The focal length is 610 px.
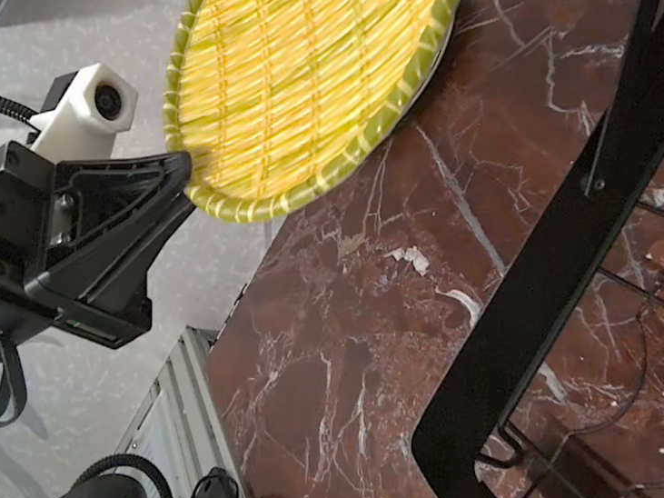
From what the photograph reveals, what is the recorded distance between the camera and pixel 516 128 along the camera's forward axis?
17.40 inches

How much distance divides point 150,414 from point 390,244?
41.4cm

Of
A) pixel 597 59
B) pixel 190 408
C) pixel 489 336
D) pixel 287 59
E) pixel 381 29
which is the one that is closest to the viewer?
pixel 381 29

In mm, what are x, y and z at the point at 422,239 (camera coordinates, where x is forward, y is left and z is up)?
(479, -70, 9)

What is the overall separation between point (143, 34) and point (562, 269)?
49.7cm

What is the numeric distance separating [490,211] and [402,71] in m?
0.240

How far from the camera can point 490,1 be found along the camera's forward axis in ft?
1.705

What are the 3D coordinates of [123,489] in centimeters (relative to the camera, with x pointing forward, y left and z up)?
(46.9, 15.4, -16.3)

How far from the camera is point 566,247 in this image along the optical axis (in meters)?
0.310

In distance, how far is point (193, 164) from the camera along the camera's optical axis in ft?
0.919

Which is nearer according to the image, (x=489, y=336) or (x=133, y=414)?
(x=489, y=336)

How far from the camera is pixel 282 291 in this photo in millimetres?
617

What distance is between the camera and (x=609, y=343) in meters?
0.334

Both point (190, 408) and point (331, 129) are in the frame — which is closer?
point (331, 129)

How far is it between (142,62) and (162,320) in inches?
11.58

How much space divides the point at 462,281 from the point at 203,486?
31.0 centimetres

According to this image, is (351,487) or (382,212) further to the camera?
(382,212)

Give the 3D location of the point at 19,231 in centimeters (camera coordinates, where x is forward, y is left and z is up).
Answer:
(28.5, 14.6, 0.9)

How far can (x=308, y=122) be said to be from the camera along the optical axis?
0.246m

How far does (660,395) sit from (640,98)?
134 millimetres

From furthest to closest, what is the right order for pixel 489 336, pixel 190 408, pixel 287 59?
pixel 190 408 > pixel 489 336 > pixel 287 59

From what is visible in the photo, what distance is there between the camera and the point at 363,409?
1.524 feet

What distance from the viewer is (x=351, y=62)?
24.0cm
